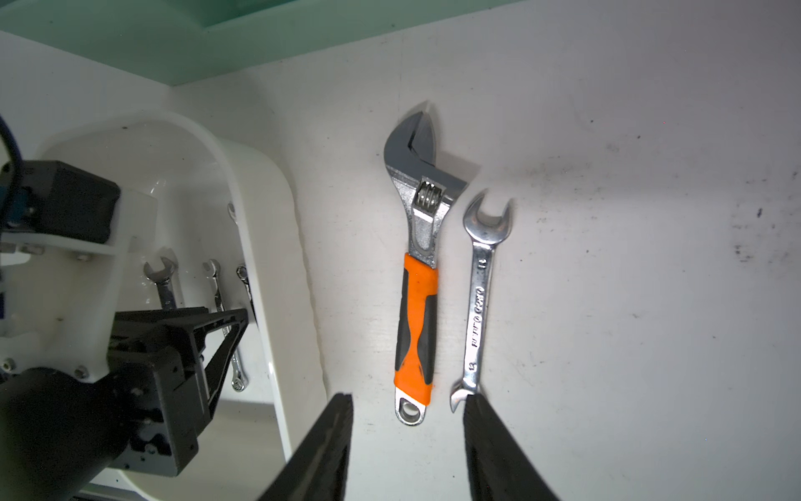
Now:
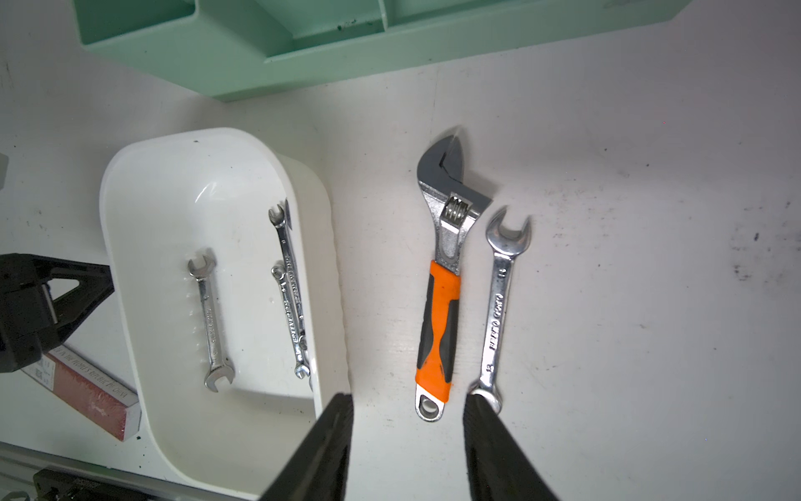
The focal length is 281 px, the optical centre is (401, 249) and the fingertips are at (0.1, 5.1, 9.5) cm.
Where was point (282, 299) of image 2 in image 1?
[249, 301]
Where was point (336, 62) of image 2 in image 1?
[285, 30]
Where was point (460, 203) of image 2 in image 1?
[433, 189]
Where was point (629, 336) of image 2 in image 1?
[621, 326]
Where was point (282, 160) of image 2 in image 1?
[226, 147]
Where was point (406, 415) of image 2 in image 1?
[387, 418]
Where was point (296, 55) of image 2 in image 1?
[238, 23]
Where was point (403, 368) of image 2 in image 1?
[381, 369]
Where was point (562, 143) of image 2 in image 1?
[543, 116]
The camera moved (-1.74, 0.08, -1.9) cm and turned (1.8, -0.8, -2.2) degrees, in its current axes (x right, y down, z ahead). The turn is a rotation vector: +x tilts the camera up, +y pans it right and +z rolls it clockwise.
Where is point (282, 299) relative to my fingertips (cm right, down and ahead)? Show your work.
Match in image 1: (249, 301)
Lens distortion: small
Without the rotation = (249, 301) rotated by (-1.8, 0.8, 2.2) degrees = (251, 304)
Disparity in x = 251 - 282 = -31 px
Pixels from centre = 251 - 401 = -150 px
Depth = (focal length * move right - pixels from centre * move ahead) / disparity = (281 * (-1.74) - (-150) * (-1.9)) / (-31) = (-488.94 - 285) / (-31) = -773.94 / (-31) = 25.0 cm
Right of the camera ~ -10.6 cm
Down from the camera ~ 4.2 cm
Offset = (right, down, depth) - fingertips = (-10.6, 4.2, 25.0) - (0.1, 5.1, 9.5) = (-10.7, -0.9, 15.5) cm
If I closed now, would that point be between the fingertips? no
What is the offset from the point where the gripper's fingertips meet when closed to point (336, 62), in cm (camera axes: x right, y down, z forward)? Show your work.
Match in image 1: (285, 30)
Lens distortion: small
Without the rotation = (285, 30) rotated by (-1.8, 0.8, 2.2) degrees = (300, 41)
Disparity in x = 300 - 336 = -36 px
Pixels from centre = 300 - 401 = -101 px
Depth = (focal length * move right - pixels from centre * move ahead) / disparity = (281 * (-1.74) - (-101) * (-1.9)) / (-36) = (-488.94 - 191.9) / (-36) = -680.84 / (-36) = 18.9 cm
Right of the camera ~ -4.4 cm
Down from the camera ~ -11.7 cm
Offset = (right, down, depth) - fingertips = (-4.4, -11.7, 18.9) - (0.1, 5.1, 9.5) = (-4.5, -16.8, 9.4) cm
If I closed now, would that point be between the fingertips? no
